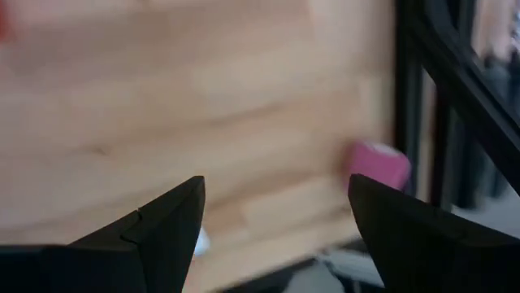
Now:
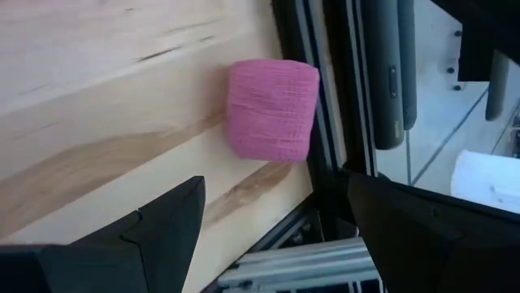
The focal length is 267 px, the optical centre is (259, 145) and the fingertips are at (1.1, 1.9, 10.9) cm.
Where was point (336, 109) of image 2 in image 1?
[426, 173]
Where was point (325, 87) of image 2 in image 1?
[419, 158]
